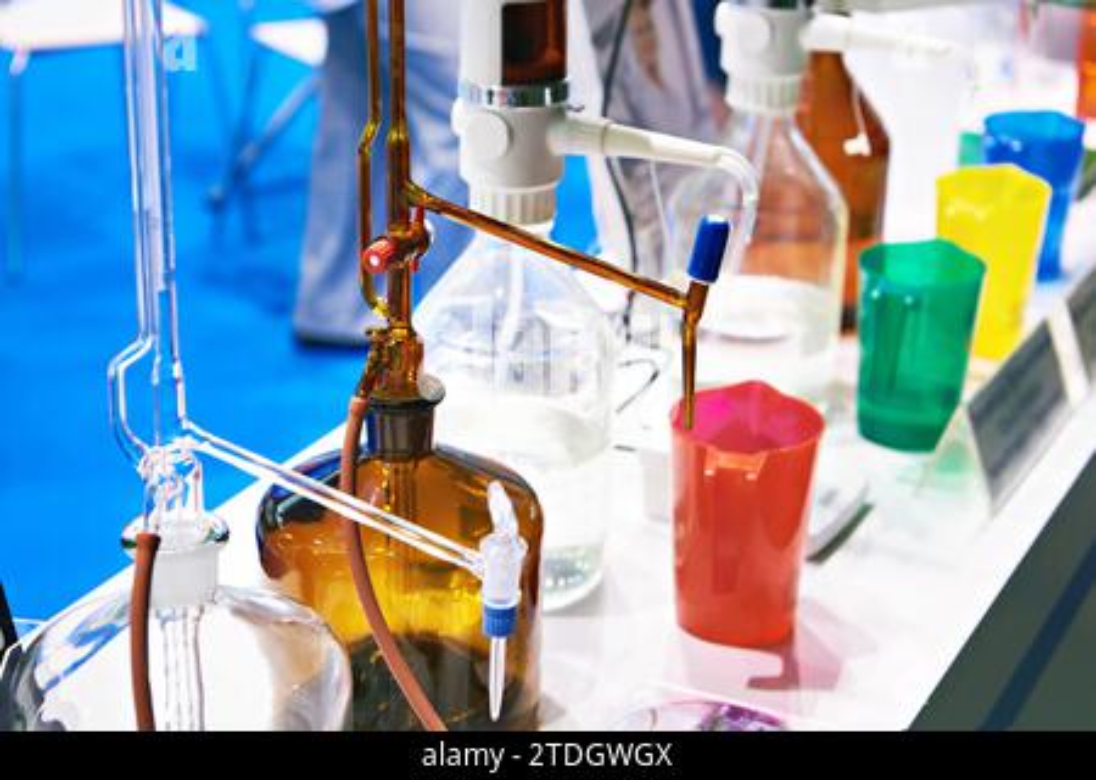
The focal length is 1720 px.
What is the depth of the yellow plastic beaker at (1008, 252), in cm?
112.5
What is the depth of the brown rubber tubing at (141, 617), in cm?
51.1
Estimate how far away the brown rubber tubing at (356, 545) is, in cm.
61.7
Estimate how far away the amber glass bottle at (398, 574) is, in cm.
68.8
